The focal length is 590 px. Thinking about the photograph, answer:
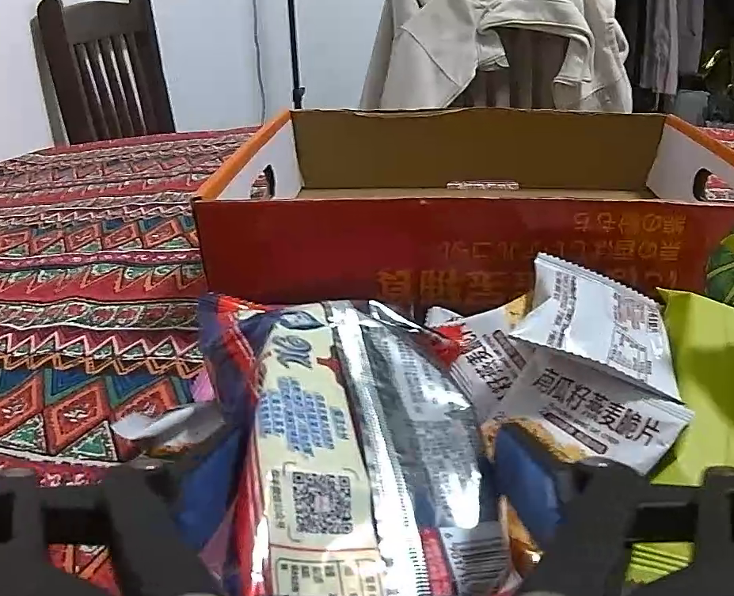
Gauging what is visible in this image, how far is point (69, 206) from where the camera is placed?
0.510 m

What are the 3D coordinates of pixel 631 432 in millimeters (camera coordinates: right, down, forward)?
(85, 43, 174)

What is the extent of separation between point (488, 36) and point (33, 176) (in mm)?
941

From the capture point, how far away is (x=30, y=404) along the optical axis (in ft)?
0.824

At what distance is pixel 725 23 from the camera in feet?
9.783

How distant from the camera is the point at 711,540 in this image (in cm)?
6.8

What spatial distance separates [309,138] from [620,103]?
0.960 metres

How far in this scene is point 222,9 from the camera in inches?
59.81

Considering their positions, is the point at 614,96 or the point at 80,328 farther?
the point at 614,96

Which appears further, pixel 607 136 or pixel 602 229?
pixel 607 136

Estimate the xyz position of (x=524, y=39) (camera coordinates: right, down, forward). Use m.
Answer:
(0.340, -0.558, 1.166)

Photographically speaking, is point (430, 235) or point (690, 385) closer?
point (690, 385)

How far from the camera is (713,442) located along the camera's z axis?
0.161m

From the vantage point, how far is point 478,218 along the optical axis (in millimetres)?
266

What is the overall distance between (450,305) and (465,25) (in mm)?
1043

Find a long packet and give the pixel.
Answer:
(354, 438)

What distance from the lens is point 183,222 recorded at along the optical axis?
448 mm

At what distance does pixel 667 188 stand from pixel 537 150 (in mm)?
115
